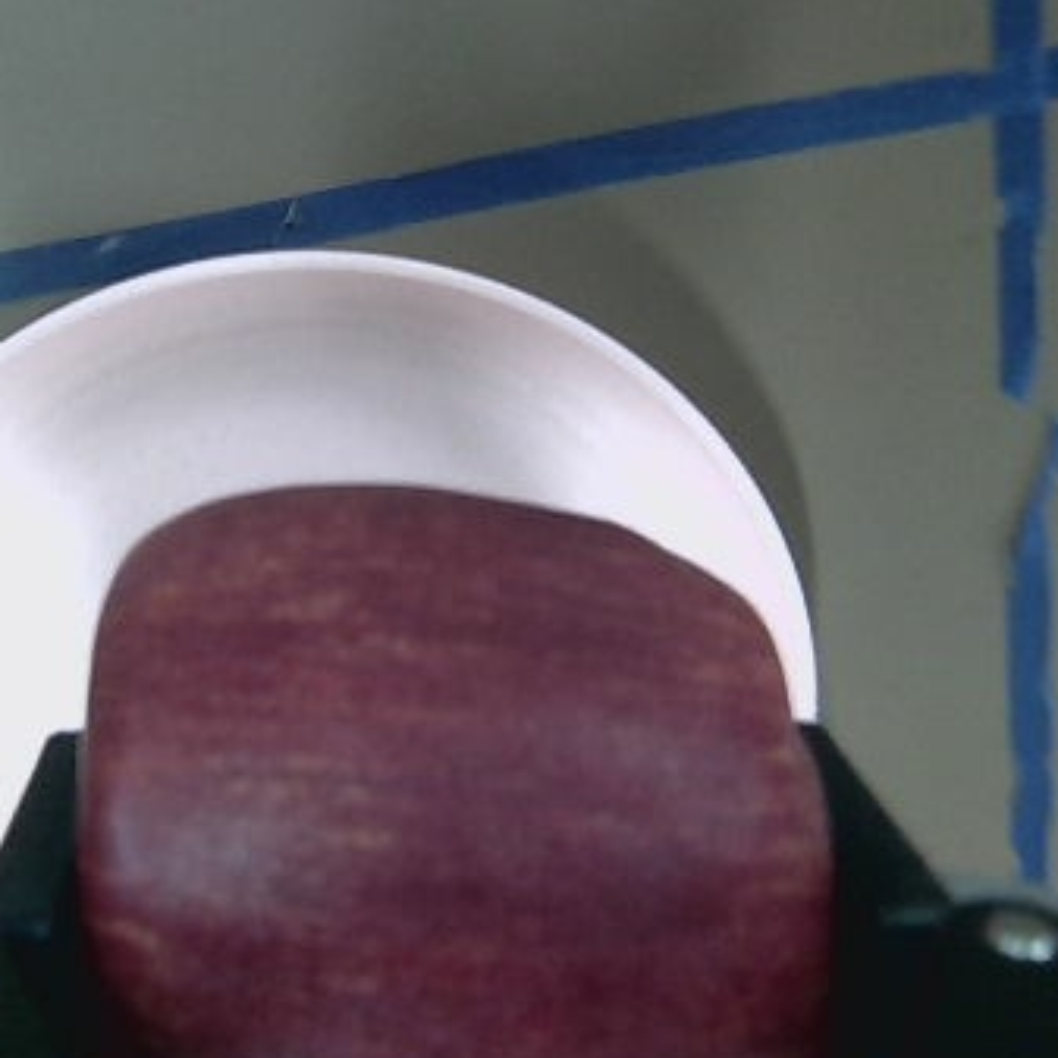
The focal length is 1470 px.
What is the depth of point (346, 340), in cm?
27.6
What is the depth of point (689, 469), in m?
0.273
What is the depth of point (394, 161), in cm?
27.7
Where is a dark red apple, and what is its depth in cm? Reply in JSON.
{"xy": [459, 855], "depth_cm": 12.1}
